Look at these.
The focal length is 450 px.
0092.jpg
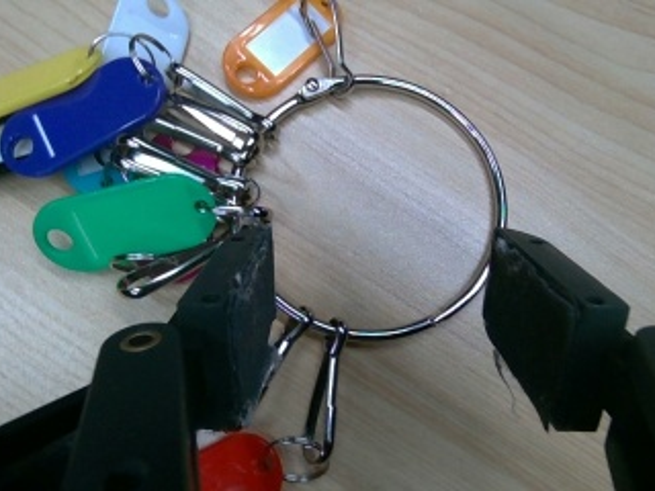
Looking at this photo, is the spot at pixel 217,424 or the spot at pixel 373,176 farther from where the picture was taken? the spot at pixel 373,176
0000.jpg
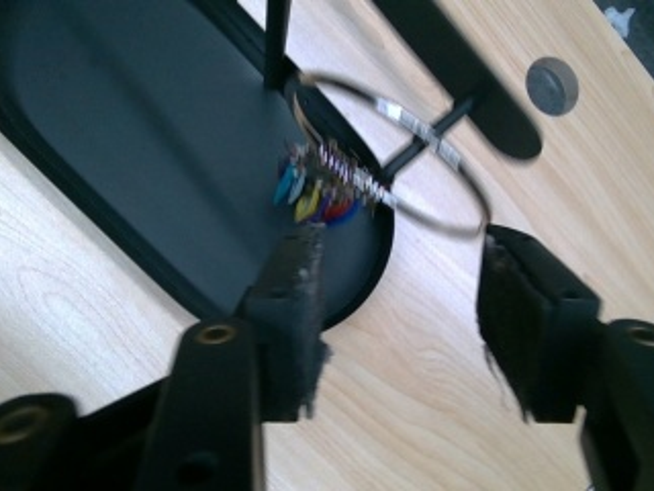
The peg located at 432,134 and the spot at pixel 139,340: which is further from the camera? the spot at pixel 139,340
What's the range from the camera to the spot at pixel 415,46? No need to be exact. 136mm
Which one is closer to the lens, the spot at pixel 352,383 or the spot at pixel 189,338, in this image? the spot at pixel 189,338
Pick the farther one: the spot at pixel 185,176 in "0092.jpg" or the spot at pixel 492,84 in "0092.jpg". the spot at pixel 492,84 in "0092.jpg"
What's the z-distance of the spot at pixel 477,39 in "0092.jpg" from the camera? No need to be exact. 158mm
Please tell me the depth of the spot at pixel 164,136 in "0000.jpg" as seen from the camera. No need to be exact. 299mm
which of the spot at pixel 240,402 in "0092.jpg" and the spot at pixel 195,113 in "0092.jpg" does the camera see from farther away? the spot at pixel 195,113 in "0092.jpg"
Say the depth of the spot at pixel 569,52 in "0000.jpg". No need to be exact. 353mm
